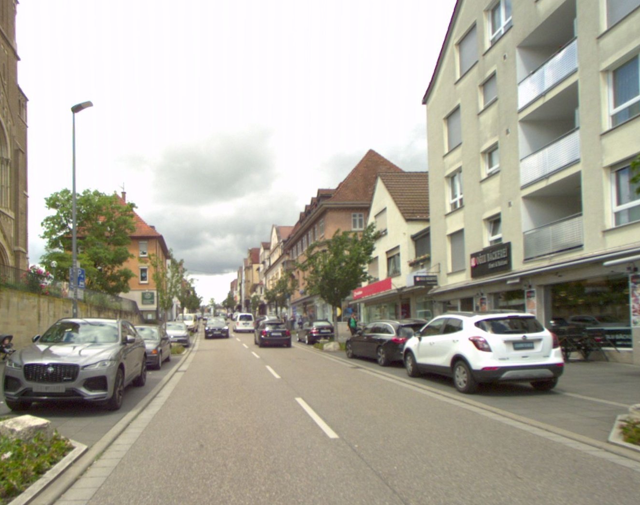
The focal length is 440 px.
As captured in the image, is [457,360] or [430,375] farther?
[430,375]

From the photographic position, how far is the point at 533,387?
9771 millimetres

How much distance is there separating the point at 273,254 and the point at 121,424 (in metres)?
59.9

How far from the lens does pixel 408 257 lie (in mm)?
26138

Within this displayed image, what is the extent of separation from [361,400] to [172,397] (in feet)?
13.6

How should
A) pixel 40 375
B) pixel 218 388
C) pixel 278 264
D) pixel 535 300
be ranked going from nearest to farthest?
pixel 40 375 < pixel 218 388 < pixel 535 300 < pixel 278 264

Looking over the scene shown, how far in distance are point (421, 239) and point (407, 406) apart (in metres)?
18.5

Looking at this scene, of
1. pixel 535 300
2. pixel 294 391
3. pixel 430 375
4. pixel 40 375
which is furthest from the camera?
pixel 535 300

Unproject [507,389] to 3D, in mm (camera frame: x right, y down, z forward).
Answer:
(3829, 2950, 9914)

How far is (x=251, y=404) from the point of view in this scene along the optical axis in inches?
309

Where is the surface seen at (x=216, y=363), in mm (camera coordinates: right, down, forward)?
(-3961, 4165, 15845)

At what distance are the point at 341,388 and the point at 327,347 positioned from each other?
10.5 metres

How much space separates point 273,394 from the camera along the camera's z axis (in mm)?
8899

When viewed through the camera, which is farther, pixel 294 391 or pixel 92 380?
pixel 294 391

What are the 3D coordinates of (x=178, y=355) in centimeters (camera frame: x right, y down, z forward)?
(-637, 454, 1839)

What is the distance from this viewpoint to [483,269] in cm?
1948

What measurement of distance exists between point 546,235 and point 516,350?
30.9ft

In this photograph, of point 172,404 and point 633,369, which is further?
point 633,369

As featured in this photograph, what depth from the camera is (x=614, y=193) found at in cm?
1450

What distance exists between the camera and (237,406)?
766 centimetres

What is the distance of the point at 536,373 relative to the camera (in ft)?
28.4

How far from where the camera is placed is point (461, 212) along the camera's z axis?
2151 cm

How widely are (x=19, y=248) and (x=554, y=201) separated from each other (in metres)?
31.7
